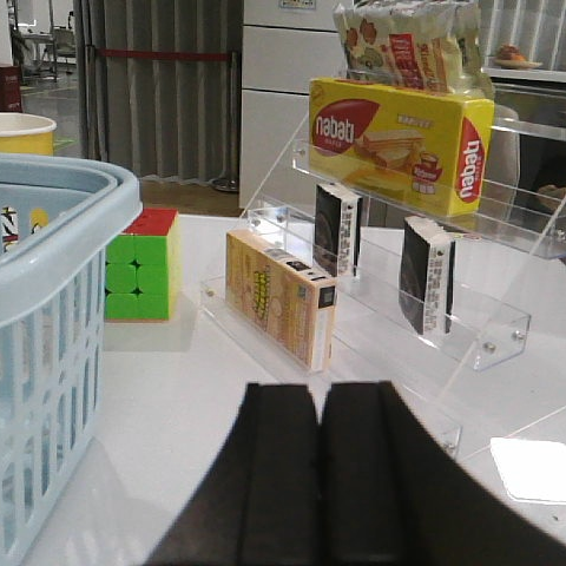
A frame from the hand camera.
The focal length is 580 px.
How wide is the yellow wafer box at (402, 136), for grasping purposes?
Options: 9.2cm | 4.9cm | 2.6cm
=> 9.2cm
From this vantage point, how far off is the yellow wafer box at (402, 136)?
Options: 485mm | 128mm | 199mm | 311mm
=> 485mm
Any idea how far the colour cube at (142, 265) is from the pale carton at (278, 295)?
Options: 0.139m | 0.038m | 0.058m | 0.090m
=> 0.139m
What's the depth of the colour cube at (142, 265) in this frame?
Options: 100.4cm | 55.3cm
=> 55.3cm
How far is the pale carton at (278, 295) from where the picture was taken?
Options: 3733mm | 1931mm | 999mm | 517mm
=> 517mm
